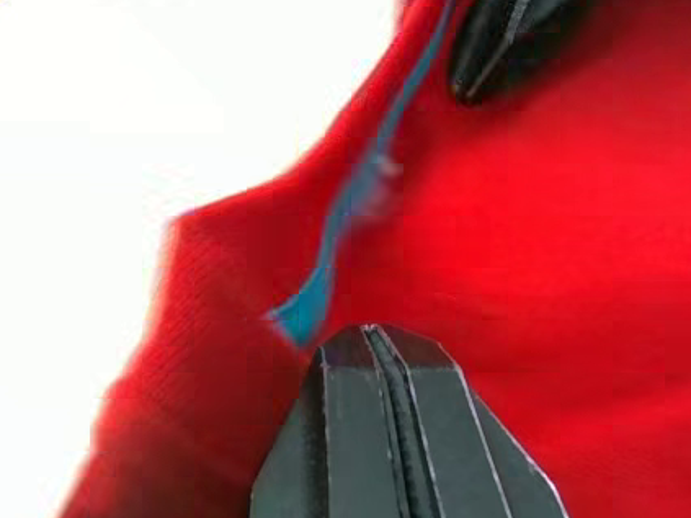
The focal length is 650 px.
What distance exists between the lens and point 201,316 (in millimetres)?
72

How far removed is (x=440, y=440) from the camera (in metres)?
0.07

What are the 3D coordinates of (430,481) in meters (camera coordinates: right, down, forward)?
(0.008, 0.021, 0.061)

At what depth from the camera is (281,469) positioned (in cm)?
6.4

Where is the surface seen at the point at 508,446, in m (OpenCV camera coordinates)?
(0.017, 0.020, 0.068)

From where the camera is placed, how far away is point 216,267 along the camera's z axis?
2.94 inches

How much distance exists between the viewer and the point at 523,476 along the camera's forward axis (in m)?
0.07

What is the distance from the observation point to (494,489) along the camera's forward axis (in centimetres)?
6.1

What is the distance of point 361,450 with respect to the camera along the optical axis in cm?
6.4

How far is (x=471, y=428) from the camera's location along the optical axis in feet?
0.22

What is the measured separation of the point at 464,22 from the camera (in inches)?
5.63

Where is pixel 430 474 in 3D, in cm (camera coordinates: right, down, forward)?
(0.8, 2.1, 6.2)
